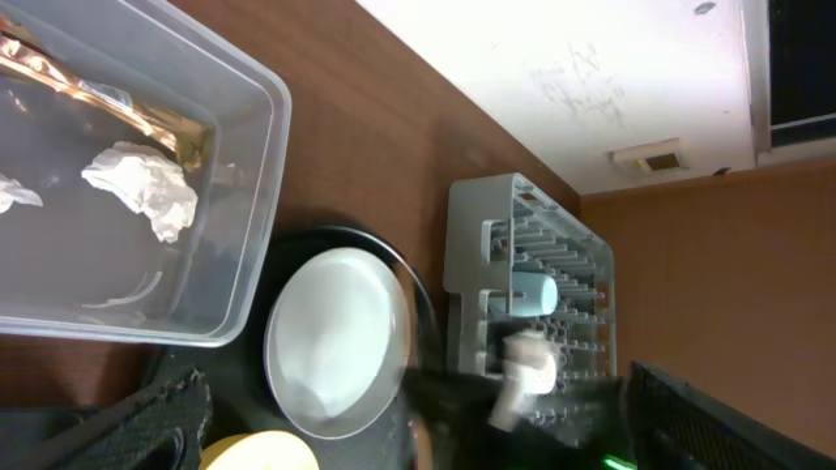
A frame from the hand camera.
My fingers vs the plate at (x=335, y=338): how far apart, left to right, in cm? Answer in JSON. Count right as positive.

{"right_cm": -8.7}

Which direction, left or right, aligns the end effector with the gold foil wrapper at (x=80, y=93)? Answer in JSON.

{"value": "left"}

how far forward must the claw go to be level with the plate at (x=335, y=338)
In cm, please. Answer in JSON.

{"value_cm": 27.8}

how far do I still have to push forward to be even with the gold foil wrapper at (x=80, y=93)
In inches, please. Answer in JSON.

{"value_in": 7.6}

